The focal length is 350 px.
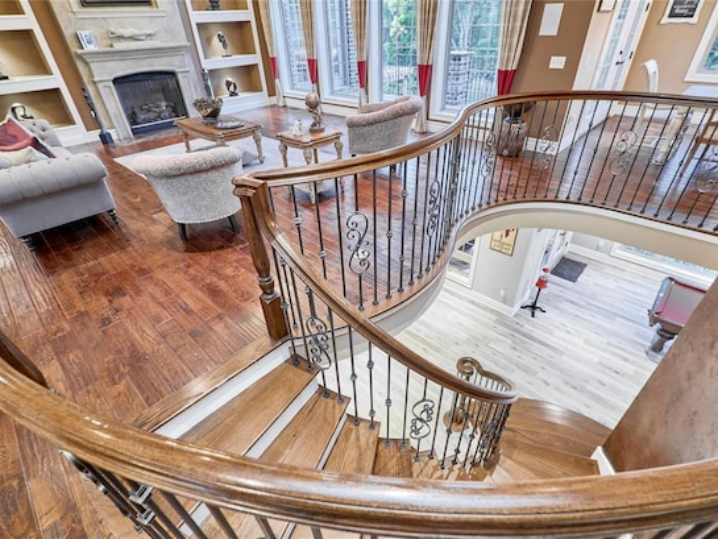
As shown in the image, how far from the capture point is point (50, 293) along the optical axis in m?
2.49

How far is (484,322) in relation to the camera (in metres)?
6.19

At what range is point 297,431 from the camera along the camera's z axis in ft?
5.86

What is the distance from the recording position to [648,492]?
502 mm

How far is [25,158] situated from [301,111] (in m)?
5.19

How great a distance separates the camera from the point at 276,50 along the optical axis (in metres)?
7.41

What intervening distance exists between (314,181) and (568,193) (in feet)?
10.5

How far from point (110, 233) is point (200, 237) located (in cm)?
87

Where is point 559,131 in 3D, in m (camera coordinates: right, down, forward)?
(2.49, -1.72, 4.29)

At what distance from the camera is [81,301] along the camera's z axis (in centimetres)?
241

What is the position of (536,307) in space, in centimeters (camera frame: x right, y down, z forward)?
(331, 71, 642)

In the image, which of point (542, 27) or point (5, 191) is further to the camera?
point (542, 27)

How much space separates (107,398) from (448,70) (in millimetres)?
5568

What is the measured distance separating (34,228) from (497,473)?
412 cm

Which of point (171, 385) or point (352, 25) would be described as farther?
point (352, 25)

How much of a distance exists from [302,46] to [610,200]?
21.6 feet

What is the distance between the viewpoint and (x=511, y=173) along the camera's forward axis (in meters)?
4.09

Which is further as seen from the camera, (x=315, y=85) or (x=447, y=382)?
(x=315, y=85)

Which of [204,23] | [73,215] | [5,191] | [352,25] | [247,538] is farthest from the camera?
[204,23]

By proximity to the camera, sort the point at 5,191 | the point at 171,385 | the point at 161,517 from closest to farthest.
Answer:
the point at 161,517 → the point at 171,385 → the point at 5,191

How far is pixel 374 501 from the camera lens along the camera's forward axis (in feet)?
1.75

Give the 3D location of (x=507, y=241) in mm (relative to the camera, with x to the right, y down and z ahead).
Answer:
(2438, -453, 5662)

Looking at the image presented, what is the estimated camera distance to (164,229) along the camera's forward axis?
10.7ft
